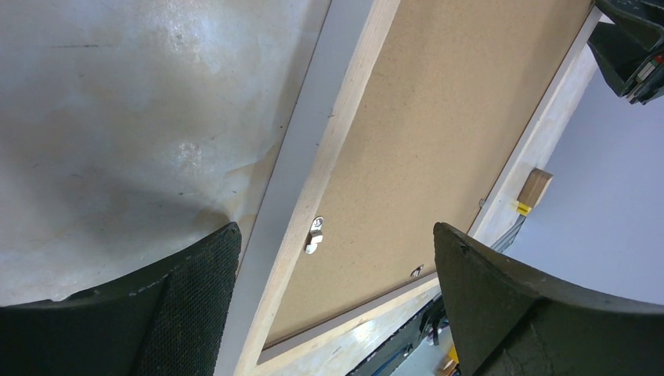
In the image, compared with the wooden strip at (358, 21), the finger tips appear lower.
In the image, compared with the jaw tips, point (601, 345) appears lower.
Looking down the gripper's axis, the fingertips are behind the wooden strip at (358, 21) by 47 millimeters.
